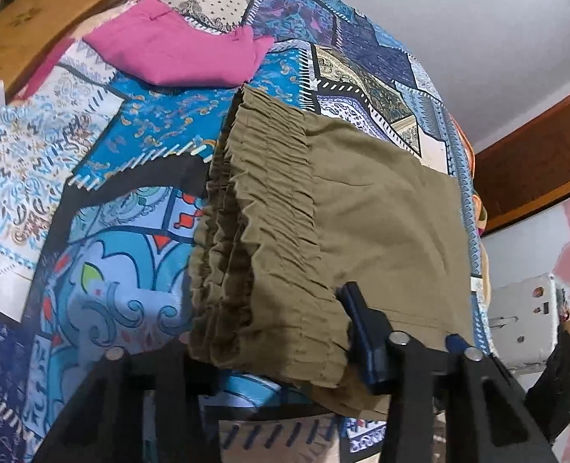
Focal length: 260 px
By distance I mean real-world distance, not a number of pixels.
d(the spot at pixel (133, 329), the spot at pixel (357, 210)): 0.139 metres.
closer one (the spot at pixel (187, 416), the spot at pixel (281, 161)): The spot at pixel (187, 416).
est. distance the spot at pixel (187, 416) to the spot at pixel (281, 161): 0.119 metres.
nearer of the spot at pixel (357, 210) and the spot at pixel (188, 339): The spot at pixel (188, 339).
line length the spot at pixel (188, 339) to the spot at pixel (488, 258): 1.591 metres.
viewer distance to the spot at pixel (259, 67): 0.281 metres.
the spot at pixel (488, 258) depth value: 1.131 metres.
